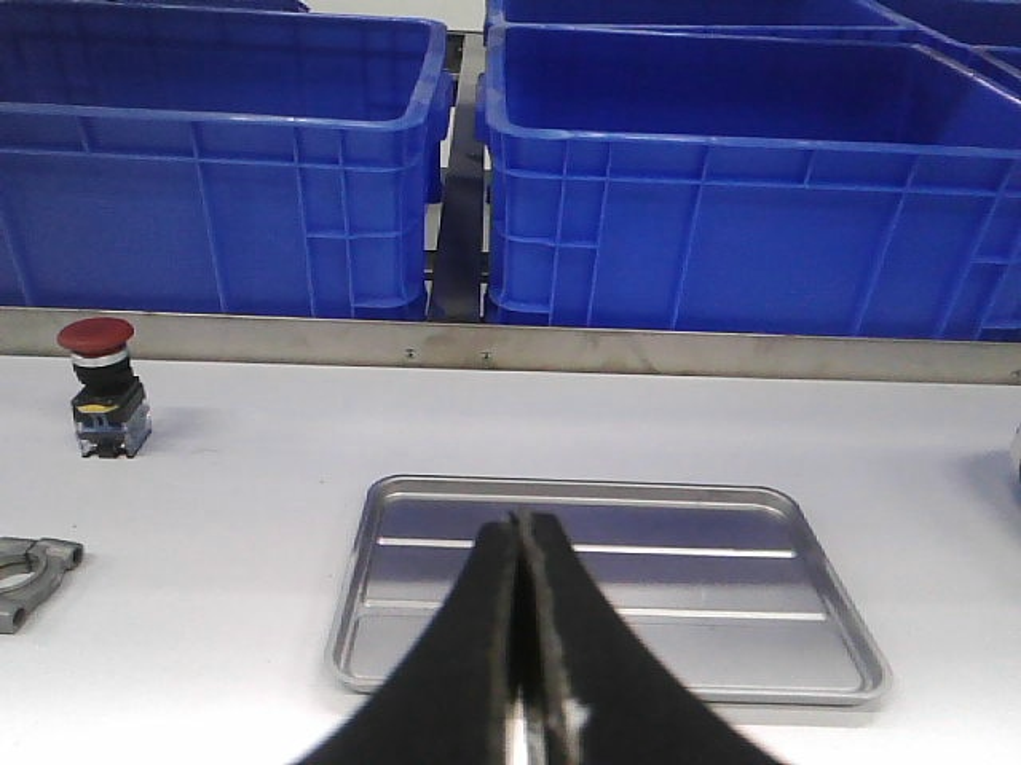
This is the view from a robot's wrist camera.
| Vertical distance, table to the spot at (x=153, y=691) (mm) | 0 |
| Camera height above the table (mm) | 268 |
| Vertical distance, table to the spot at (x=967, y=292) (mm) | 73 |
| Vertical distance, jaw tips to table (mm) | 188 |
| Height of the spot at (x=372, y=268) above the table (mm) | 73 |
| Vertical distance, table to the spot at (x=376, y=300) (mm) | 47 |
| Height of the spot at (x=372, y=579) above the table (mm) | 0 |
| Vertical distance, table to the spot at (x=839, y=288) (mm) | 72 |
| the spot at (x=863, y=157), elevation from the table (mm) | 169 |
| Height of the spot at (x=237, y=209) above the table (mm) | 114 |
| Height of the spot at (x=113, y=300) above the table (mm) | 38 |
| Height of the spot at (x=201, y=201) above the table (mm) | 119 |
